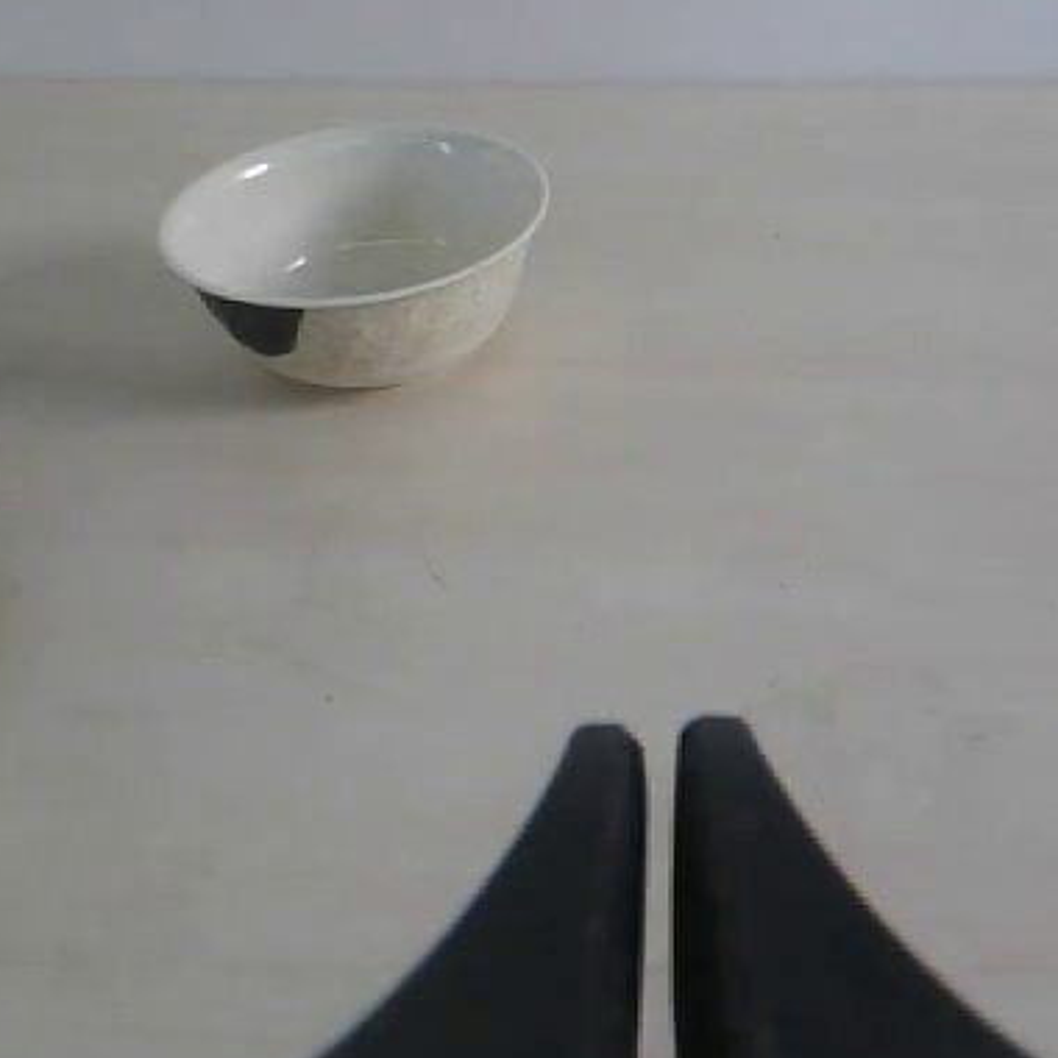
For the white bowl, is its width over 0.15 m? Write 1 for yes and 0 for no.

0

